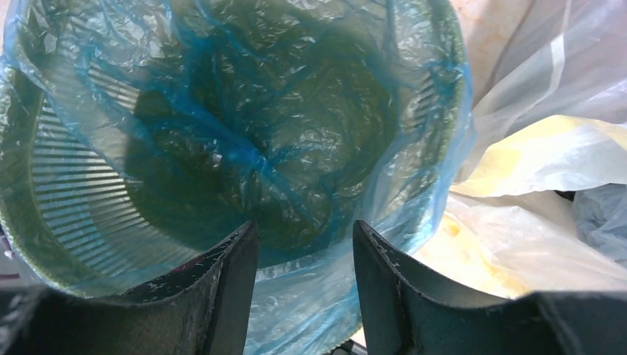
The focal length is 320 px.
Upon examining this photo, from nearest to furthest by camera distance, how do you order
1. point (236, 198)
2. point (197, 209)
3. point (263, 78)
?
point (263, 78) < point (197, 209) < point (236, 198)

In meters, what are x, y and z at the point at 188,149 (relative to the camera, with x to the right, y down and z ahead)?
(-0.130, -0.032, 0.332)

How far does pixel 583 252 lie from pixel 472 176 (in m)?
0.253

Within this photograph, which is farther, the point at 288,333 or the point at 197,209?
the point at 197,209

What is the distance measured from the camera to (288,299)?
7.26 inches

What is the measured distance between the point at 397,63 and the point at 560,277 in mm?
380

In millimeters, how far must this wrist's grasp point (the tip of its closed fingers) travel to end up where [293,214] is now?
239

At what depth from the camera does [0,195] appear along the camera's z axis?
0.613ft

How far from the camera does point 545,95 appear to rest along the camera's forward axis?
1.037 feet

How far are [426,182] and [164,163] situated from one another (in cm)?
24.7

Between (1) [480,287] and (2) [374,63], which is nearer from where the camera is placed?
(2) [374,63]

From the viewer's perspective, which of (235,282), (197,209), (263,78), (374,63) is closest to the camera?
(235,282)

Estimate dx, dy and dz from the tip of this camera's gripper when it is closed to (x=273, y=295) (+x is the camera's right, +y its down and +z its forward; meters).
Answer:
(-0.020, 0.048, 0.039)

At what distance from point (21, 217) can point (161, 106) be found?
129 millimetres

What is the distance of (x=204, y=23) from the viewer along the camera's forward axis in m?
0.219

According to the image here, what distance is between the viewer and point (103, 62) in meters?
0.207

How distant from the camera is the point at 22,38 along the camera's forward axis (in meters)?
0.174

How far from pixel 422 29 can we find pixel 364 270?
0.127 meters

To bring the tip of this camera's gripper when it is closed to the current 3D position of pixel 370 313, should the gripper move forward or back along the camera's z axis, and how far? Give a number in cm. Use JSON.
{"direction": "back", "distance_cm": 4.6}

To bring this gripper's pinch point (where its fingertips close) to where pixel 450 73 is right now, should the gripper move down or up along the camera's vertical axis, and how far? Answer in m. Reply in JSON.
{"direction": "up", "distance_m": 0.076}

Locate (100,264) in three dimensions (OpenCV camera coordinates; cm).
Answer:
(-14.5, 5.8, 21.5)

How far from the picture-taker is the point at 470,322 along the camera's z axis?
4.5 centimetres

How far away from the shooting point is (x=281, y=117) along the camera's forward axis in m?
0.353

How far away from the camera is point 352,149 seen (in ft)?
1.120

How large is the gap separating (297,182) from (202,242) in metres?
0.132

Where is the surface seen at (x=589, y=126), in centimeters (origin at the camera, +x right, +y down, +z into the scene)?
(19.9, -3.8, 22.7)

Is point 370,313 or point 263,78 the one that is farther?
point 263,78
